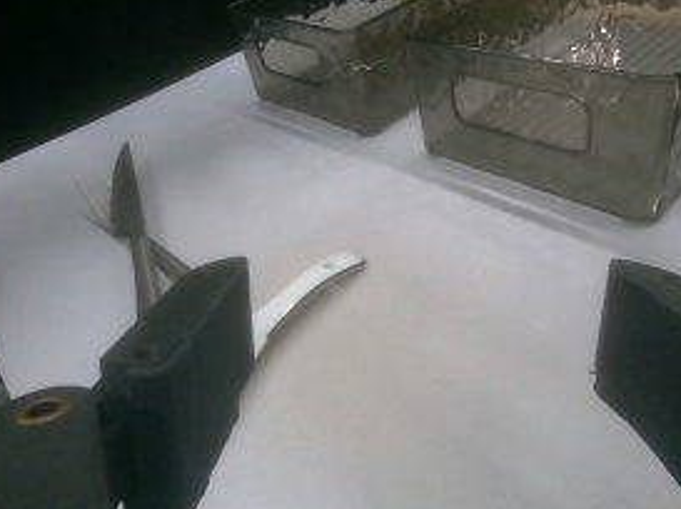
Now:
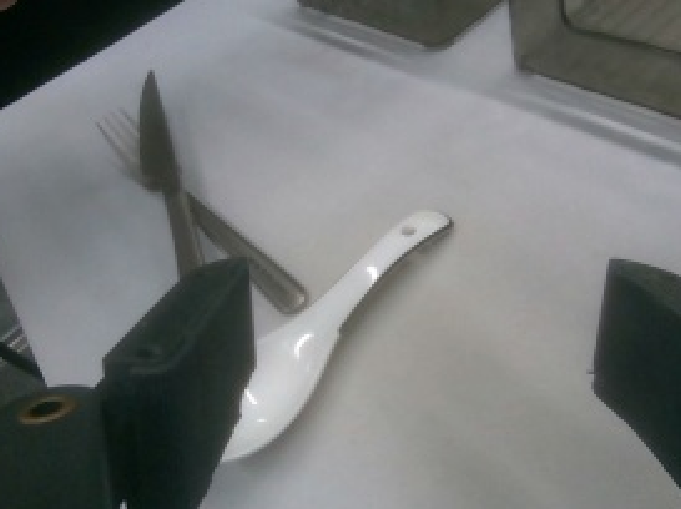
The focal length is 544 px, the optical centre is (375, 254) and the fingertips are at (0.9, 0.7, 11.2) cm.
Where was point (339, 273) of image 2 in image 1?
[270, 299]
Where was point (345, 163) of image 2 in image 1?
[284, 218]
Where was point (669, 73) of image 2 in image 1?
[533, 157]
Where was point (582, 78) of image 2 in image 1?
[474, 160]
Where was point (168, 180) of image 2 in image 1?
[134, 228]
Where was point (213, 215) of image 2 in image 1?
[171, 257]
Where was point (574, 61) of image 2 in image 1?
[469, 147]
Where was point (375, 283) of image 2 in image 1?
[297, 301]
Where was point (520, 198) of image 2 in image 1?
[419, 245]
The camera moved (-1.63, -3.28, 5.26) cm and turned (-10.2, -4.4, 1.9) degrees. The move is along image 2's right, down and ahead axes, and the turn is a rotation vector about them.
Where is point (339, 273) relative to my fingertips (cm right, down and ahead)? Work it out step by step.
In image 1: (270, 299)
Lens distortion: small
Without the rotation = (270, 299) rotated by (10.2, 4.4, -1.9) degrees = (313, 205)
Parallax in y = 205 − 273 = -68 px
Pixels from centre = 205 − 254 = -49 px
Depth = (focal length × move down − pixels from centre × move ahead) ÷ parallax = (544 × (-3.28) − (-49) × 5.26) ÷ (-68) = (-1784.32 − (-257.74)) ÷ (-68) = -1526.58 ÷ (-68) = 22.4 cm
Right of the camera = (x − centre x) × depth ÷ focal length = (339 − 375) × 22.4 ÷ 544 = -1.5 cm
Down from the camera = (y − centre y) × depth ÷ focal length = (273 − 254) × 22.4 ÷ 544 = 0.8 cm
From the fingertips = (right, down, depth) − fingertips = (-1.5, 0.8, 22.4) − (0.9, 0.7, 11.2) = (-2.4, 0.1, 11.2) cm
Between the fingers? no
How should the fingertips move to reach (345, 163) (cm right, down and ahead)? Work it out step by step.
In image 1: (284, 218)
Lens distortion: small
Without the rotation = (284, 218) rotated by (10.2, 4.4, -1.9) degrees = (322, 122)
Parallax in y = 122 − 163 = -41 px
Pixels from centre = 122 − 254 = -132 px
Depth = (focal length × move down − pixels from centre × move ahead) ÷ parallax = (544 × (-3.28) − (-132) × 5.26) ÷ (-41) = (-1784.32 − (-694.32)) ÷ (-41) = -1090 ÷ (-41) = 26.6 cm
Right of the camera = (x − centre x) × depth ÷ focal length = (345 − 375) × 26.6 ÷ 544 = -1.5 cm
Down from the camera = (y − centre y) × depth ÷ focal length = (163 − 254) × 26.6 ÷ 544 = -4.4 cm
From the fingertips = (right, down, depth) − fingertips = (-1.5, -4.4, 26.6) − (0.9, 0.7, 11.2) = (-2.4, -5.1, 15.4) cm
Between the fingers? no
